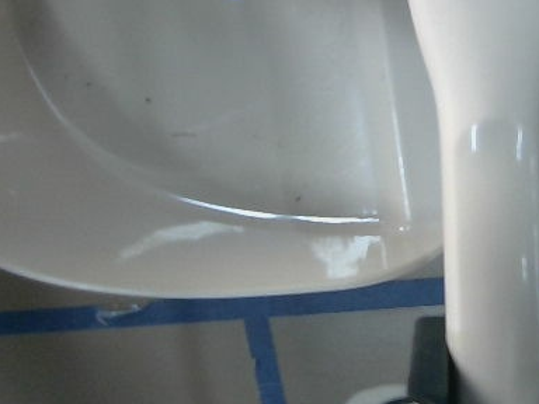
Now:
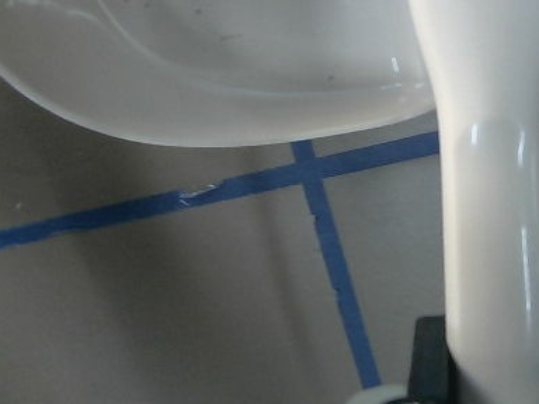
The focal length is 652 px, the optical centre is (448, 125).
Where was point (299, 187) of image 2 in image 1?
[240, 323]
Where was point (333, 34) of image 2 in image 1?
[303, 150]
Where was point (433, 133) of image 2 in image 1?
[410, 282]
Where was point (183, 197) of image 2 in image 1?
[100, 314]
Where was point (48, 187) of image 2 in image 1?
out of view
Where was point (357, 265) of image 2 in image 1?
out of view
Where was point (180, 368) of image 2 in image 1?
out of view
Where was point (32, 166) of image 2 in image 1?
out of view
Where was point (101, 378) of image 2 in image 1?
out of view
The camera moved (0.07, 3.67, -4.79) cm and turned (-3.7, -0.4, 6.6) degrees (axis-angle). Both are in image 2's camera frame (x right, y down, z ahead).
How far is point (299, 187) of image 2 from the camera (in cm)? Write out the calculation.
Same point in image 1: (240, 323)
Lens distortion: small
Corrected for the turn = (240, 323) rotated by (3.7, 0.4, -6.6) degrees = (270, 299)
Shift in y = 299 - 187 = 112 px
Pixels from centre = 299 - 125 = 174 px
Depth = (focal length × move down - pixels from centre × move ahead) / shift = (652 × 3.67 - 174 × (-4.79)) / 112 = (2392.84 - (-833.46)) / 112 = 3226.3 / 112 = 28.8 cm
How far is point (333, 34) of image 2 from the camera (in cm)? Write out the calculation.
Same point in image 1: (303, 150)
Lens distortion: small
Corrected for the turn = (303, 150) rotated by (3.7, 0.4, -6.6) degrees = (309, 124)
Shift in y = 124 - 34 = 90 px
Pixels from centre = 124 - 125 = -1 px
Depth = (focal length × move down - pixels from centre × move ahead) / shift = (652 × 3.67 - (-1) × (-4.79)) / 90 = (2392.84 - 4.79) / 90 = 2388.05 / 90 = 26.5 cm
